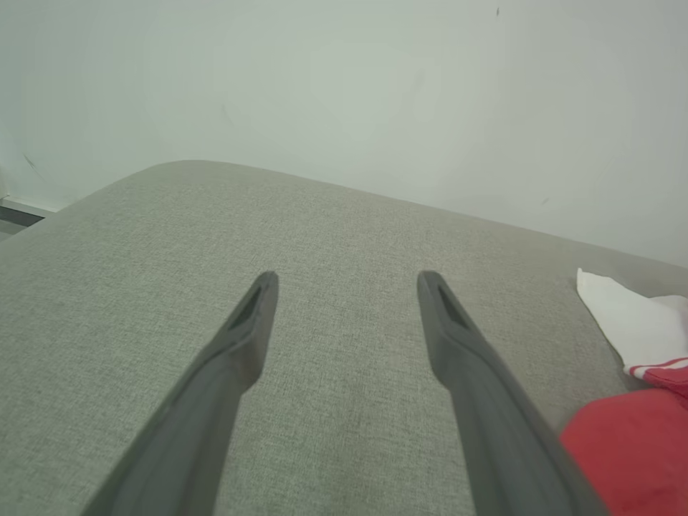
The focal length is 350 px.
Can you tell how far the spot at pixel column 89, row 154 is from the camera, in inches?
approx. 27.3 in
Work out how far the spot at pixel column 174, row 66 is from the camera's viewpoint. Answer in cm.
approx. 59.1 cm
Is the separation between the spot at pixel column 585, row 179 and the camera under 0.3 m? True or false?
false
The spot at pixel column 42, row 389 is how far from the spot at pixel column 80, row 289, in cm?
approx. 8.3 cm
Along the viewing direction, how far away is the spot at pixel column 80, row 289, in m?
approx. 0.241 m
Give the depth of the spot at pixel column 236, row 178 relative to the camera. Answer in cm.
approx. 43.9 cm
